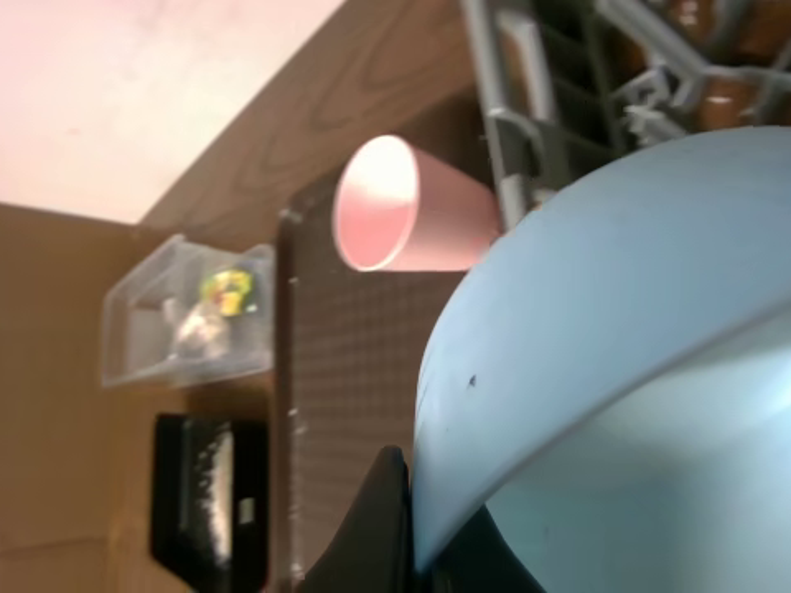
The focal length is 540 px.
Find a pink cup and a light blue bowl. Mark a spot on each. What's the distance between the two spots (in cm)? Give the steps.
Pink cup: pixel (416, 213), depth: about 27.8 cm
Light blue bowl: pixel (781, 494), depth: about 13.2 cm
Offset in the image plane: about 12.8 cm
Depth offset = 27.8 - 13.2 = 14.6 cm
Total distance = sqrt(offset in the image plane^2 + depth offset^2) = sqrt(12.8^2 + 14.6^2) = 19.4 cm
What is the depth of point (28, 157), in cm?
82.0
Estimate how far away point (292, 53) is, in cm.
60.4
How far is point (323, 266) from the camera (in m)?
0.503
